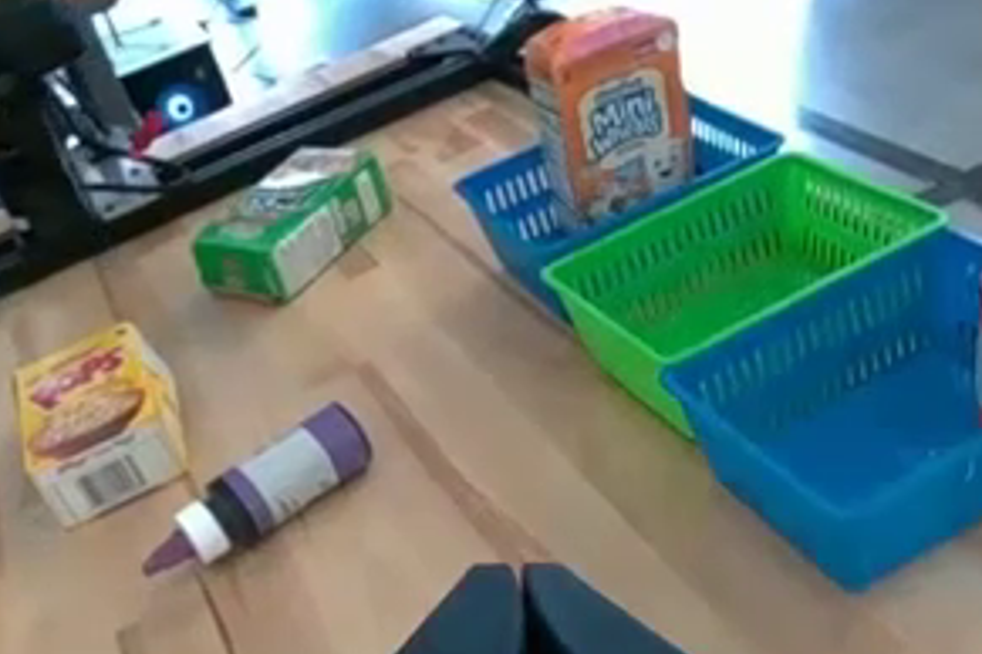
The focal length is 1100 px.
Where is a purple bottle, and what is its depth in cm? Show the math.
Location: (315, 456)
Endpoints: (144, 572), (360, 428)
Size in pixels = √((360 - 144)² + (572 - 428)²) = 260 px
Actual size ≈ 12.0 cm
Depth = focal length × actual size / size in pixels = 1100 × 12.0 / 260 = 50.8 cm
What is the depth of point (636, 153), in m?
0.595
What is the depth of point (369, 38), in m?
3.273
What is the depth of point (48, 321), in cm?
76.4
